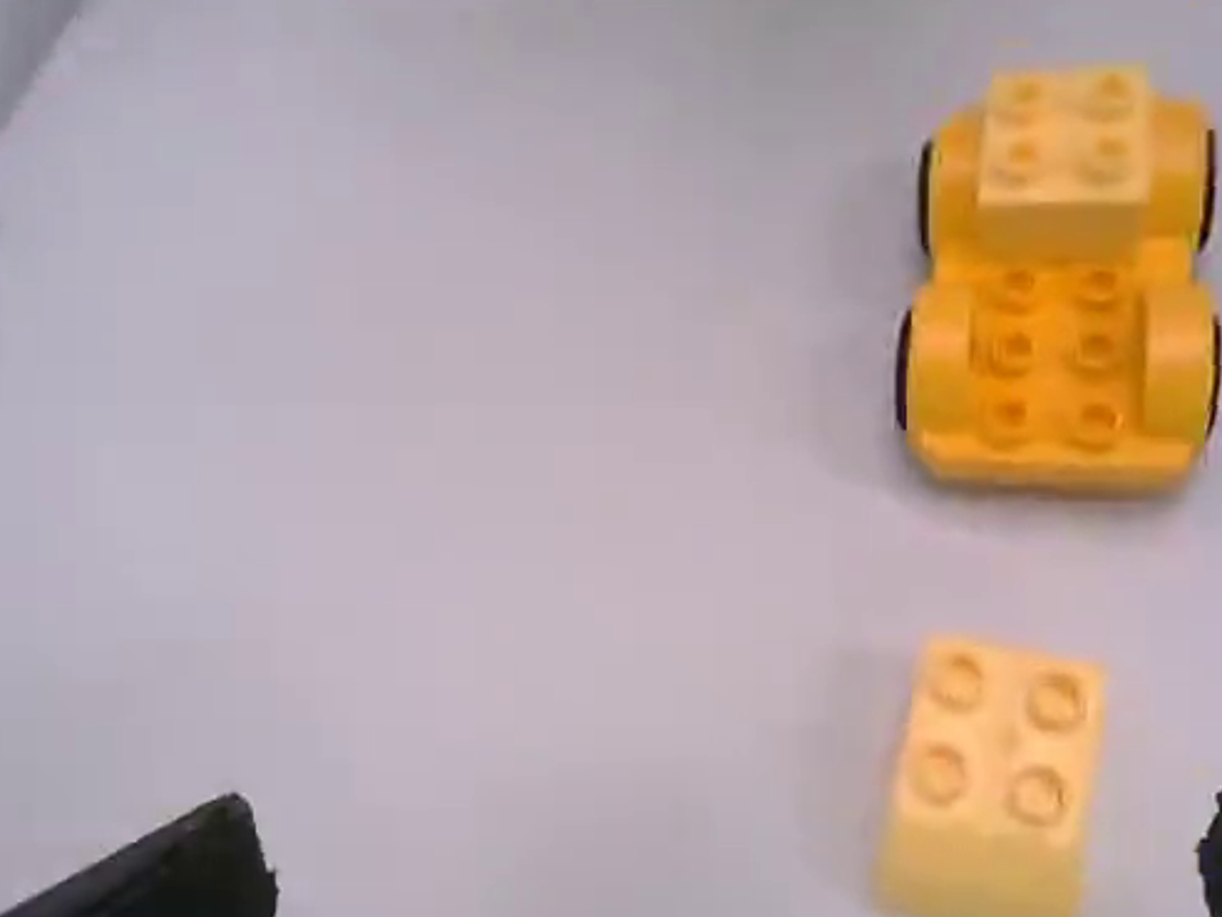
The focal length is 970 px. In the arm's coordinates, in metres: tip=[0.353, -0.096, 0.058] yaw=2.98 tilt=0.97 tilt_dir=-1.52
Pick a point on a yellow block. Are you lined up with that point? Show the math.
Yellow block: at (979, 858)
Where the gripper would land, going straight down: (895, 914)
Error right in the image ≈ 0.017 m
Error up in the image ≈ 0.007 m
Image right, in the arm's axes = (cos(yaw), sin(yaw)) = (cos(2.98), sin(2.98)) = (-0.987, 0.161)
Image up, in the arm's axes = (-sin(yaw), cos(yaw)) = (-0.161, -0.987)
Move = error right × image right + error up × image up = 0.017 × (-0.987, 0.161) + 0.007 × (-0.161, -0.987) = (-0.018, -0.004) m
New position = tip + move = (0.353, -0.096) + (-0.018, -0.004) = (0.335, -0.100) m
Length of the move = √((-0.018)² + (-0.004)²) = 0.018 m
Lined up (within 0.02 m)? 0.018 < 0.02, so yes
